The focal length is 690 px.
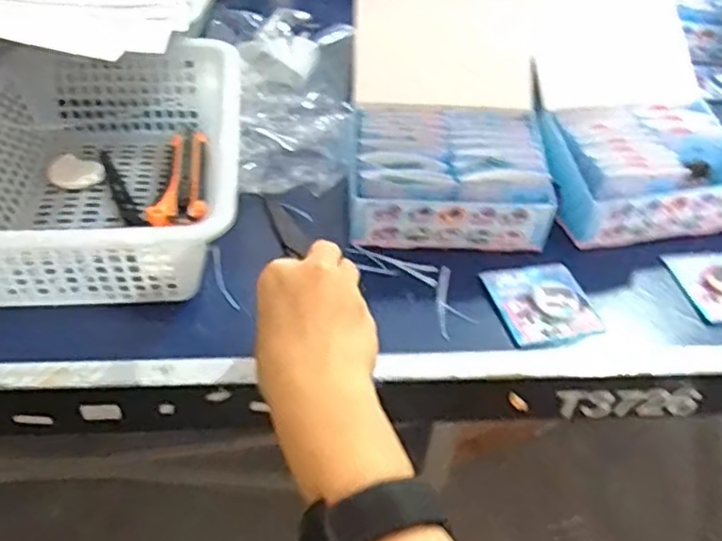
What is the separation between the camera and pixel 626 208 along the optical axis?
520 millimetres

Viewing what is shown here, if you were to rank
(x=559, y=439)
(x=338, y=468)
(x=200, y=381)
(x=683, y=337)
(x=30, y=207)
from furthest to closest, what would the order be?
1. (x=559, y=439)
2. (x=30, y=207)
3. (x=683, y=337)
4. (x=200, y=381)
5. (x=338, y=468)

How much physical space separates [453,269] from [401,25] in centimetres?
21.2

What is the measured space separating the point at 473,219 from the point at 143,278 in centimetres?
23.8

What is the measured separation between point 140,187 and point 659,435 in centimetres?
110.4

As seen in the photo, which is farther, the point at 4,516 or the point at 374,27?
the point at 4,516

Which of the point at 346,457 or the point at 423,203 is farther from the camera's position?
the point at 423,203

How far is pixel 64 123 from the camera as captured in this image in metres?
0.60

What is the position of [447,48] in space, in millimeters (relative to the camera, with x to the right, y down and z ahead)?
(75, -193, 592)

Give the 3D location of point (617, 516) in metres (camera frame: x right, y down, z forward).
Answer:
(0.467, 0.448, 1.313)

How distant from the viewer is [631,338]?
0.48 meters

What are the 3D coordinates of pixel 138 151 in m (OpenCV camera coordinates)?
(-0.193, -0.103, 0.586)

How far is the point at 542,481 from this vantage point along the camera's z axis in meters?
1.40

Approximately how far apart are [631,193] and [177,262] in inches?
12.95

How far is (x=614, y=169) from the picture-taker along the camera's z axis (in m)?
0.51

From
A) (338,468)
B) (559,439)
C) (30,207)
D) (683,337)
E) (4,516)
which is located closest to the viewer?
(338,468)

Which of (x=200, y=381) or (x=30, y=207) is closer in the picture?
(x=200, y=381)

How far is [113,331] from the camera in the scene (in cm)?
45.7

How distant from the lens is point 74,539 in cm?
111.0

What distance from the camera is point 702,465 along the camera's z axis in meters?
1.25

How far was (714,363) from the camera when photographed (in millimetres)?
472

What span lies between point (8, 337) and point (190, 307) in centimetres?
11.7

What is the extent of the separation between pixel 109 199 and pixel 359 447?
1.118 feet
